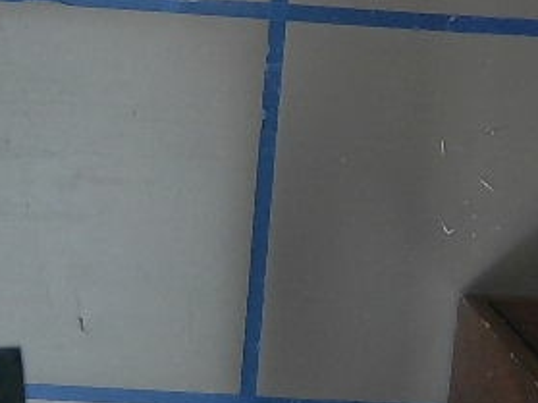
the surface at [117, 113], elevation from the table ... 0.0 cm
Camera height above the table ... 51.3 cm
